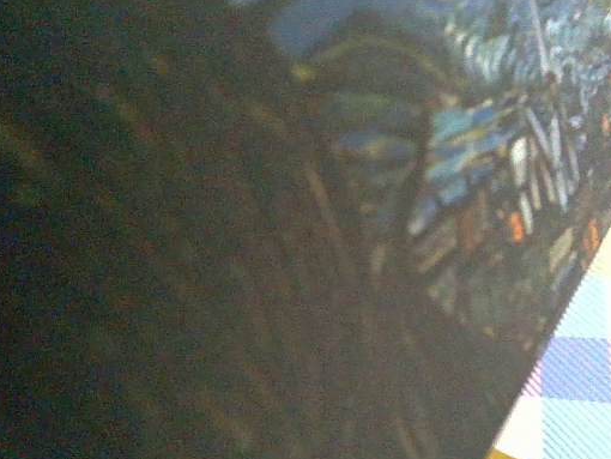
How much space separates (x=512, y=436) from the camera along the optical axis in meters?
0.645

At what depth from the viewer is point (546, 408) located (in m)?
0.638

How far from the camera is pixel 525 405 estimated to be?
2.136 ft

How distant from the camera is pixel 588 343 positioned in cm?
64.4

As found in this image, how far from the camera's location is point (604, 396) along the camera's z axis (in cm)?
61.2

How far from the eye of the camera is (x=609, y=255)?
26.44 inches
